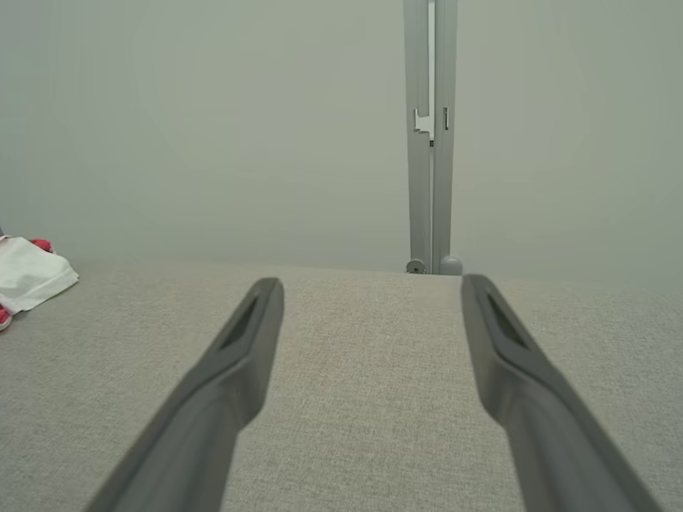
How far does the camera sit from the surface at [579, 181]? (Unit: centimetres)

70

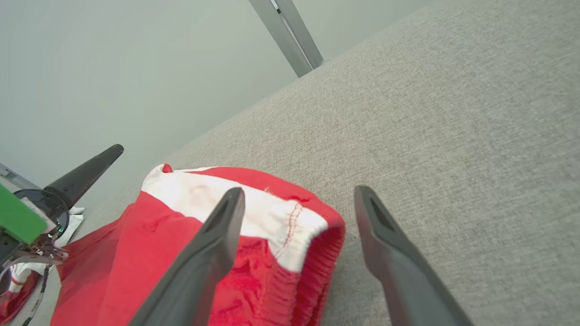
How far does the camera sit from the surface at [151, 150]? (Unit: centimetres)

84

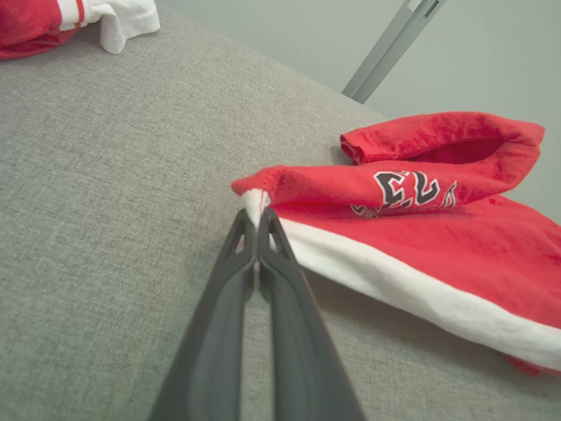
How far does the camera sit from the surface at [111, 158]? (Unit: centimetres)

14

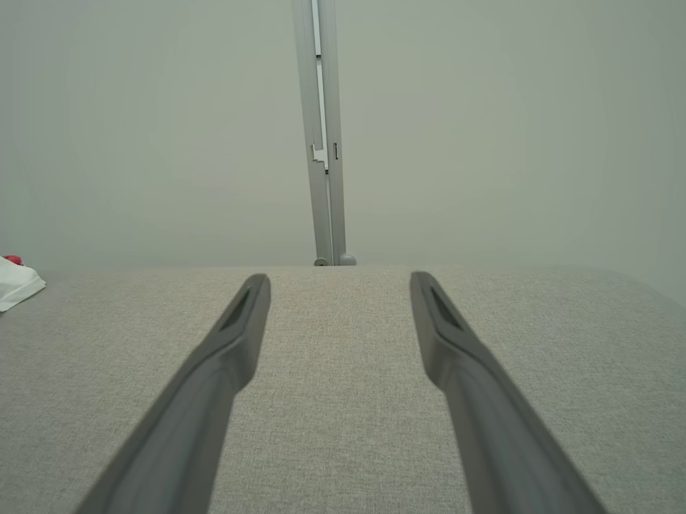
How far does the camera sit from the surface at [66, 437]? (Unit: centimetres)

25

